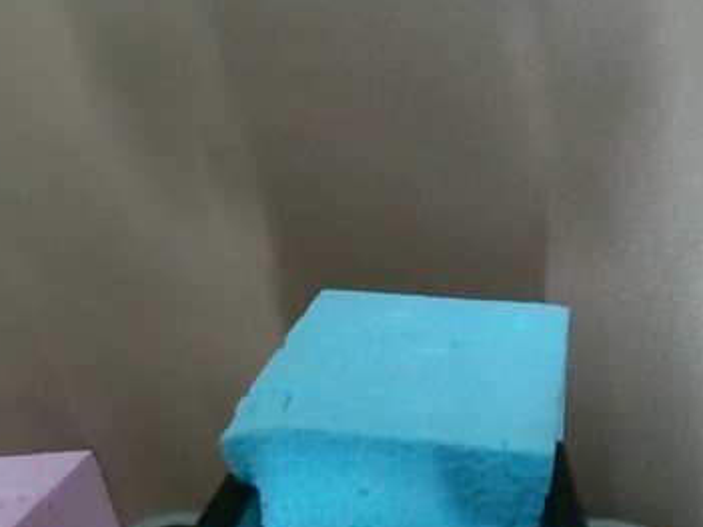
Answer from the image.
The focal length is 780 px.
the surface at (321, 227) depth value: 0.214 metres
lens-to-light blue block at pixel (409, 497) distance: 0.128 metres
